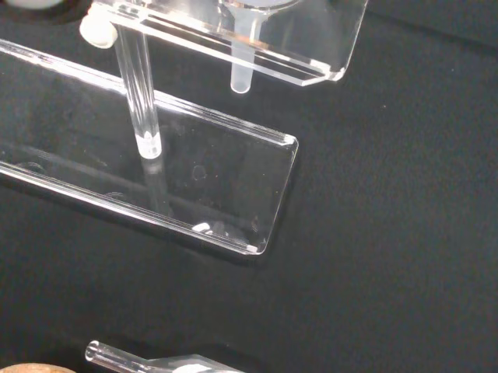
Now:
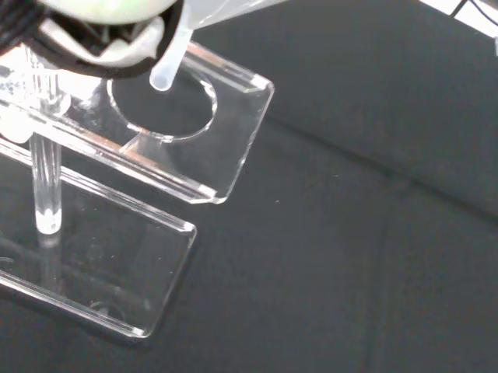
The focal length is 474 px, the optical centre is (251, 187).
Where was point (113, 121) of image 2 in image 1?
[202, 1]
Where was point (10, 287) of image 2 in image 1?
[124, 215]
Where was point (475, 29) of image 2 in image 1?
out of view
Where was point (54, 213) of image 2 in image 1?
[153, 135]
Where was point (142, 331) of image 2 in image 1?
[256, 248]
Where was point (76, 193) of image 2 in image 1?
[171, 117]
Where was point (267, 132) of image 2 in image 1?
[364, 27]
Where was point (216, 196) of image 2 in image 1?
[331, 71]
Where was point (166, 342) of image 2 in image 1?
[282, 257]
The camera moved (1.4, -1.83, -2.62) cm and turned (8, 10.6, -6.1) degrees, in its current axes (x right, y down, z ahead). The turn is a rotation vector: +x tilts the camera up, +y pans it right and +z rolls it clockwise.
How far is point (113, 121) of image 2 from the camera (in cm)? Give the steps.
Match in image 1: (202, 1)
Lens distortion: small
Corrected for the turn = (202, 1) rotated by (-8, -10.6, 6.1) degrees = (132, 61)
Shift in y = 61 - 121 = -60 px
Pixels from centre = 61 - 187 = -126 px
Depth = (focal length * move down - pixels from centre * move ahead) / shift = (474 * (-1.83) - (-126) * (-2.62)) / (-60) = (-867.42 - 330.12) / (-60) = -1197.54 / (-60) = 20.0 cm
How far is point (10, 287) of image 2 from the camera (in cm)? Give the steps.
Match in image 1: (124, 215)
Lens distortion: small
Corrected for the turn = (124, 215) rotated by (-8, -10.6, 6.1) degrees = (15, 267)
Shift in y = 267 - 287 = -20 px
Pixels from centre = 267 - 187 = 80 px
Depth = (focal length * move down - pixels from centre * move ahead) / shift = (474 * (-1.83) - 80 * (-2.62)) / (-20) = (-867.42 - (-209.6)) / (-20) = -657.82 / (-20) = 32.9 cm
